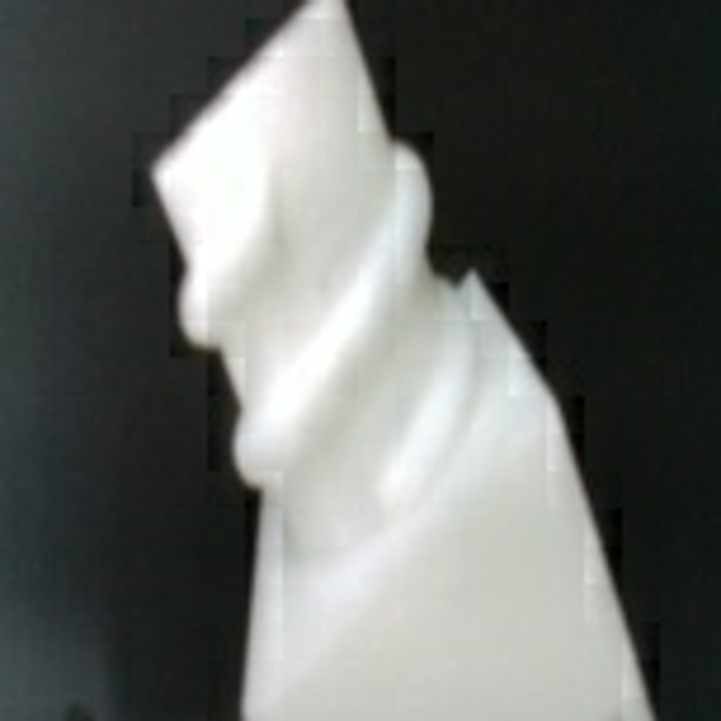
Question: From the camera's point of view, which is nearer: pixel (167, 629) or pixel (369, 534)?
Answer: Pixel (369, 534).

Question: How far back from the lens is pixel (332, 58)? A rough figure will do. Write numbers in words.
Answer: Six centimetres.

Question: Is pixel (318, 629) nearer the camera than pixel (680, 388), or is it the reverse?
Answer: Pixel (318, 629).

Question: What depth would a depth sensor at the camera report for pixel (247, 506)? A rough figure will do. Write numbers in words.
Answer: Nine centimetres.

Question: Give the depth of pixel (511, 558) relative to the camera. A rough figure will do. Write numbers in words.
Answer: Six centimetres.

